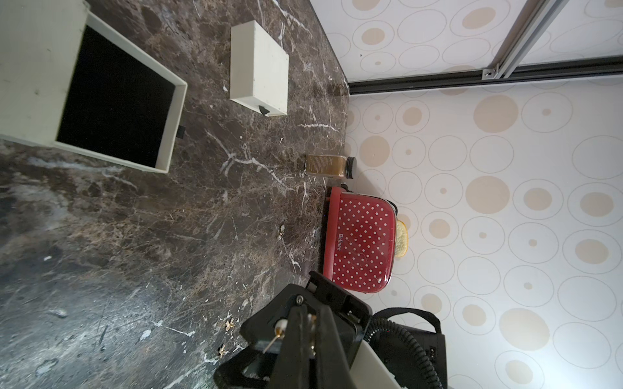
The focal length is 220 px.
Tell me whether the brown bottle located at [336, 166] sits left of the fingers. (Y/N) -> N
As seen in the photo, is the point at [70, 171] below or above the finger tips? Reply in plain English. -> The point at [70, 171] appears above the finger tips in the photo.
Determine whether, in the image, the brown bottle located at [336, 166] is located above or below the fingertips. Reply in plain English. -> The brown bottle located at [336, 166] appears above the fingertips in the image.
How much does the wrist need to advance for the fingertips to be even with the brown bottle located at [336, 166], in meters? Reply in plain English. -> Projected onto the approach axis, the distance from the fingertips to the brown bottle located at [336, 166] comes to 0.360 metres.
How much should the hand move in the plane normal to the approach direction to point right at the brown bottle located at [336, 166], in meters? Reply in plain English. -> The sideways and vertical offset from the gripper's axis to the brown bottle located at [336, 166] is 0.058 metres right and 0.066 metres down.
